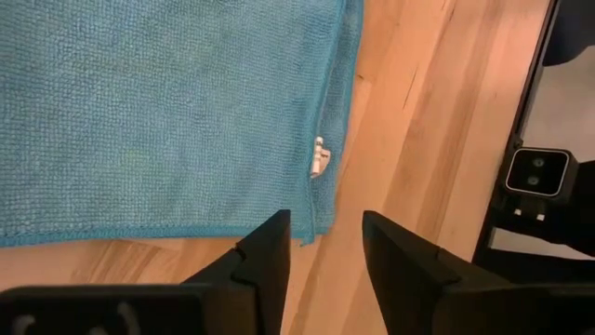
Prompt: Would choosing the black metal frame bar be an error if the request was for whichever of the black metal frame bar and the small white tag @ (318, 159) is further right in the image? Format: JSON
Response: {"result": "no"}

Prompt: Swiping the black metal frame bar away from the gripper: left or right, from the camera's view? Format: JSON
Response: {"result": "right"}

Prompt: Would the teal-turquoise microfiber towel @ (158, 111) have to move rightward in the picture to reach its centre? Format: JSON
Response: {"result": "yes"}

Prompt: Someone says the black metal frame bar is farther from the camera than the small white tag @ (318, 159). Are they right? Format: JSON
Response: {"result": "yes"}

